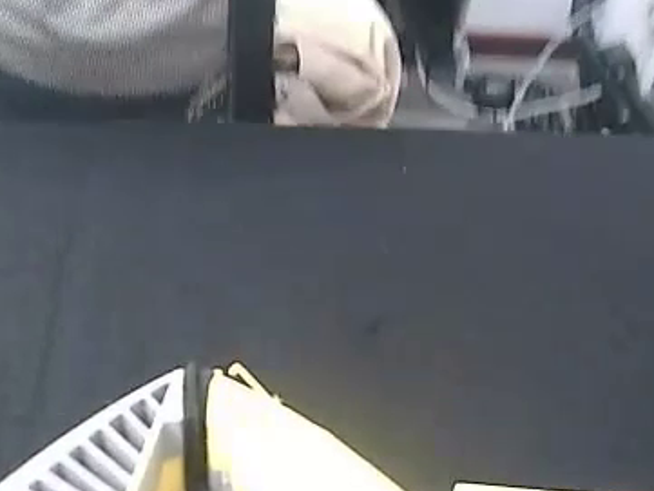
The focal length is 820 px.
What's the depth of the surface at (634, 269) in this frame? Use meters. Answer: Approximately 0.478 m.
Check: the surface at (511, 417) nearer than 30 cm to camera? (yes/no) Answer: No.
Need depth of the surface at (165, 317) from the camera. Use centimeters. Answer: Around 42.1 cm.
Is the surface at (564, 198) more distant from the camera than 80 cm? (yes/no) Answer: No.
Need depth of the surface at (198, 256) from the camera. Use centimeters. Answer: Looks like 45.0 cm.
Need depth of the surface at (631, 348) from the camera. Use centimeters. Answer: The camera is 43.8 cm from the surface at (631, 348).
